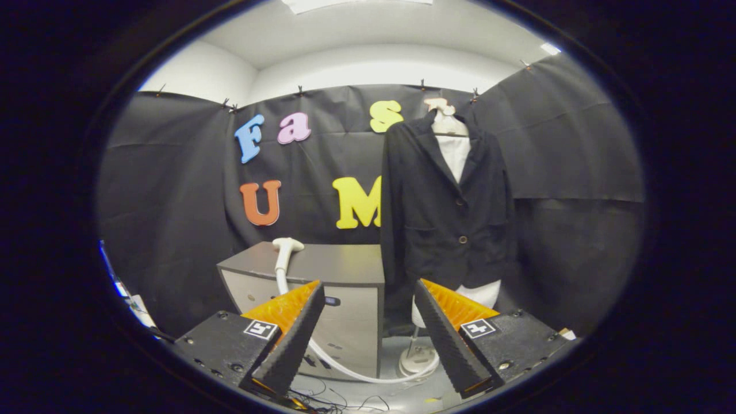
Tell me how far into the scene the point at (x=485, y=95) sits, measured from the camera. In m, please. It's about 0.76 m away.
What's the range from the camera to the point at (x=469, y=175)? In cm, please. I'd say 51 cm.
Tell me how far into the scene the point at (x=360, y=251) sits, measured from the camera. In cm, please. Maybe 68 cm.
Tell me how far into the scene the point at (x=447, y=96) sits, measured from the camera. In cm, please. 93 cm from the camera.
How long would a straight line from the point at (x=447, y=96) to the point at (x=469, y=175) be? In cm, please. The distance is about 87 cm.
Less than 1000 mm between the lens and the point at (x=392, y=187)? yep
